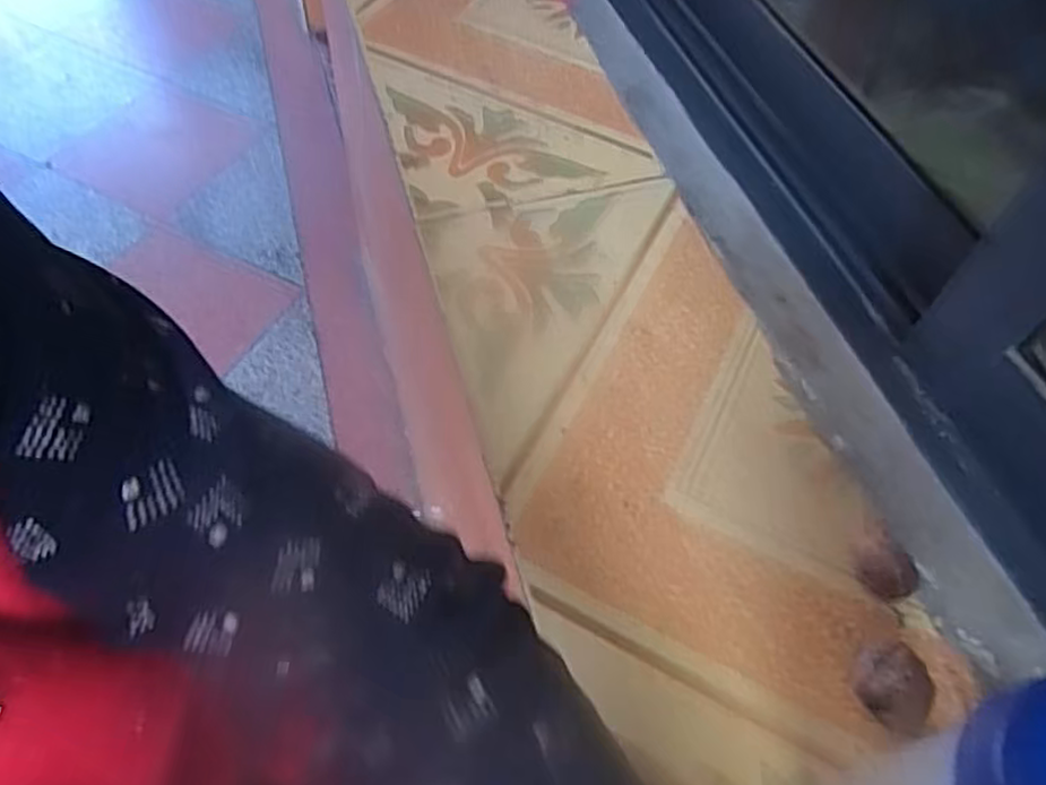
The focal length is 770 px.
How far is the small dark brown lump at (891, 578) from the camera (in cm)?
40.5
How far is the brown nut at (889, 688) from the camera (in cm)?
36.9
